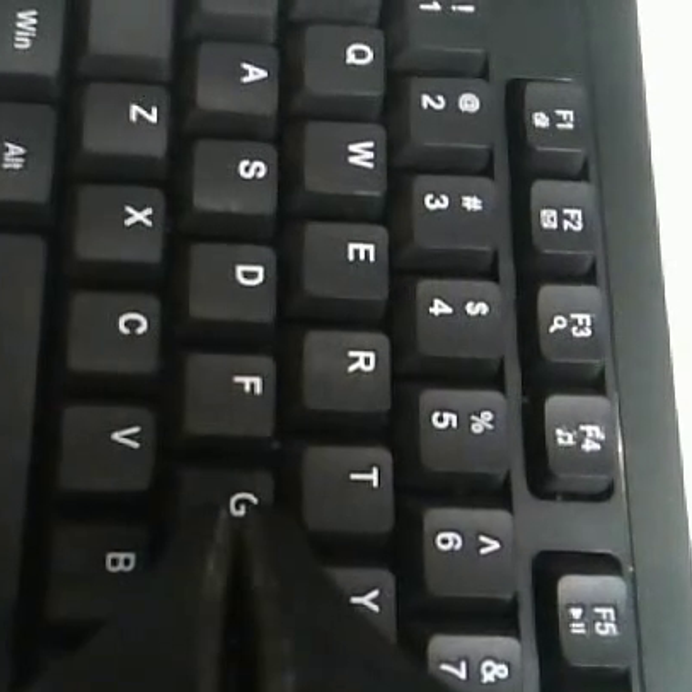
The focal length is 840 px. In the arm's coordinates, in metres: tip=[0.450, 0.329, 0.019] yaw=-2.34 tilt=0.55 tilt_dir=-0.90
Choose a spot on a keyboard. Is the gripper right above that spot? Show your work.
Keyboard: at (304, 256)
Where the gripper would land: (231, 606)
Gap right in the picture ≈ 0.012 m
Gap up in the picture ≈ 0.057 m
Picture right, in the arm's axes = (cos(yaw), sin(yaw)) = (cos(-2.34), sin(-2.34)) = (-0.696, -0.718)
Picture up, in the arm's axes = (-sin(yaw), cos(yaw)) = (0.718, -0.696)
Move = gap right × picture right + gap up × picture up = 0.012 × (-0.696, -0.718) + 0.057 × (0.718, -0.696) = (0.033, -0.048) m
Target = tip + move = (0.450, 0.329) + (0.033, -0.048) = (0.483, 0.281) m
Distance to move = √(0.033² + (-0.048)²) = 0.058 m
Lined up (within 0.02 m)? 0.058 ≥ 0.02, so no
